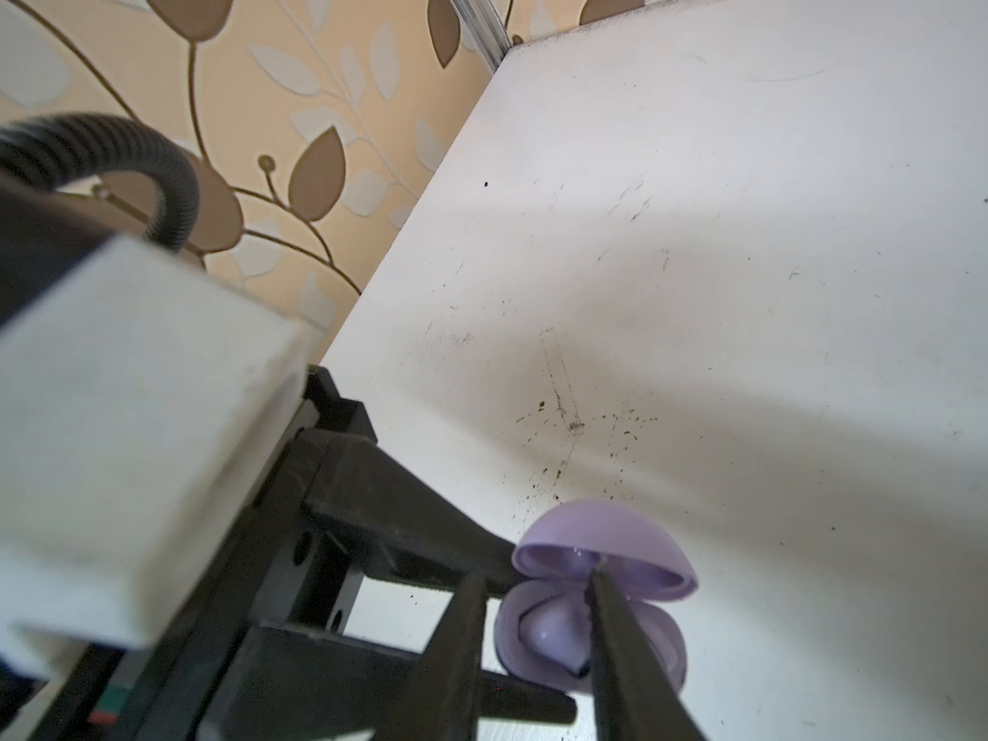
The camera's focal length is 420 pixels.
Prompt: For a student exercise: find the displacement, in the gripper frame, from the fingertips to the round plastic charging case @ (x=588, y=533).
Response: right 1.5 centimetres / up 0.3 centimetres / forward 1.4 centimetres

